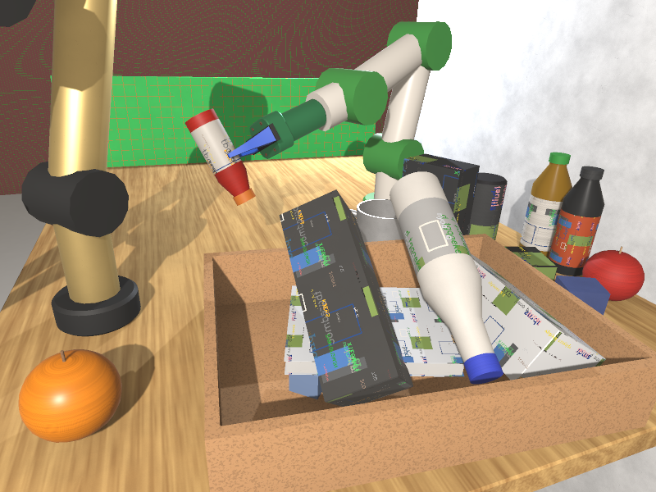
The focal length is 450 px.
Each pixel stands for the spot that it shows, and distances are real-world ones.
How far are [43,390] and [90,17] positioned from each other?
353mm

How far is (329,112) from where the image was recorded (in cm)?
68.6

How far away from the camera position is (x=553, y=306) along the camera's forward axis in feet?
1.715

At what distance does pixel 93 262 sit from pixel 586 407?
520 millimetres

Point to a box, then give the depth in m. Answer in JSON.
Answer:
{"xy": [343, 304], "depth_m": 0.408}

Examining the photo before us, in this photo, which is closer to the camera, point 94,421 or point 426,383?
point 94,421

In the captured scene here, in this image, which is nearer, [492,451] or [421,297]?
[492,451]

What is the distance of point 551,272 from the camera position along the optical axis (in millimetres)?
686

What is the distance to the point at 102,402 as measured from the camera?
376 millimetres

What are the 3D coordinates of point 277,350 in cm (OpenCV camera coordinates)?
(-5.7, 11.8, 51.1)

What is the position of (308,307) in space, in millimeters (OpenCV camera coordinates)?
(-18, 57, 419)

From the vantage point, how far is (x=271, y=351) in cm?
51.0

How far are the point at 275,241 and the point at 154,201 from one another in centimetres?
33.7

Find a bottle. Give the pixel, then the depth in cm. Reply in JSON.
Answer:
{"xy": [546, 203], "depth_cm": 73.3}

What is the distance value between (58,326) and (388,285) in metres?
0.420

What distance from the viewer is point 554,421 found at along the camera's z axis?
39.2cm

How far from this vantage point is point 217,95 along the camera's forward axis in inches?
48.12

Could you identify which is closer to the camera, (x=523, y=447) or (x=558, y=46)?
(x=523, y=447)

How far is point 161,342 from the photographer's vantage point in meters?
0.522
